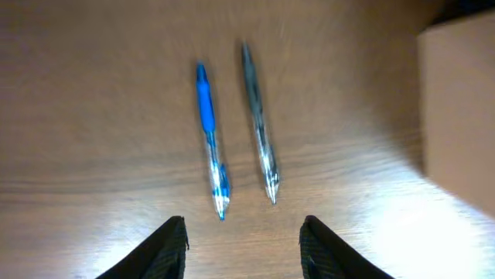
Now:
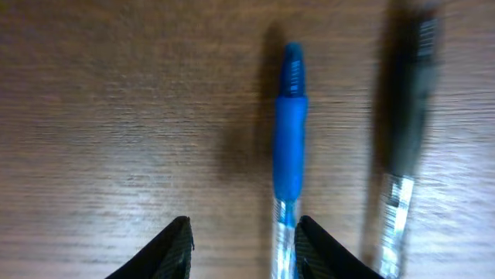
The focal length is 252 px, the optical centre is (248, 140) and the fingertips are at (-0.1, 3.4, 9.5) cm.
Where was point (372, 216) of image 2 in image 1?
[253, 142]
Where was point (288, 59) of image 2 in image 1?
[199, 68]
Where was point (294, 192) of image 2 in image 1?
[211, 126]
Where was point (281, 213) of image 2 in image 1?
[208, 138]
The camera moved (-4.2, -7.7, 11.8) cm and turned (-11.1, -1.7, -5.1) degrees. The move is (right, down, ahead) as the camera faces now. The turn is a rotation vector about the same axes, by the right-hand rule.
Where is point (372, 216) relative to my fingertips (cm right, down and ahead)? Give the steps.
Same point in image 1: (253, 142)
Lens distortion: small
Without the rotation = (253, 142) rotated by (11.1, 1.7, 5.1) degrees = (263, 93)
Shift in y = 93 - 216 = -123 px
Pixels from centre = 93 - 140 = -47 px
Depth = (focal length × move down - pixels from centre × move ahead) / shift = (252 × (-7.7) - (-47) × 11.8) / (-123) = (-1940.4 - (-554.6)) / (-123) = -1385.8 / (-123) = 11.3 cm
Right of the camera = (x - centre x) × depth / focal length = (372 - 248) × 11.3 / 252 = 5.6 cm
Down from the camera = (y - centre y) × depth / focal length = (216 - 140) × 11.3 / 252 = 3.4 cm
From the fingertips = (right, down, depth) - fingertips = (5.6, 3.4, 11.3) - (-0.1, 3.4, 9.5) = (5.7, 0.0, 1.8) cm
Would closing now pinch that exact spot? no
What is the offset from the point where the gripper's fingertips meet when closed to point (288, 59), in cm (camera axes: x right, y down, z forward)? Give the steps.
Same point in image 1: (199, 68)
Lens distortion: small
Without the rotation = (199, 68) rotated by (11.1, 1.7, 5.1) degrees = (212, 8)
Shift in x = 212 - 288 = -76 px
Pixels from centre = 212 - 248 = -36 px
Depth = (focal length × move right - pixels from centre × move ahead) / shift = (252 × (-4.2) - (-36) × 11.8) / (-76) = (-1058.4 - (-424.8)) / (-76) = -633.6 / (-76) = 8.3 cm
Right of the camera = (x - centre x) × depth / focal length = (288 - 248) × 8.3 / 252 = 1.3 cm
Down from the camera = (y - centre y) × depth / focal length = (59 - 140) × 8.3 / 252 = -2.7 cm
From the fingertips = (right, down, depth) - fingertips = (1.3, -2.7, 8.3) - (-0.1, 3.4, 9.5) = (1.4, -6.1, -1.2) cm
Would closing now pinch that exact spot? no
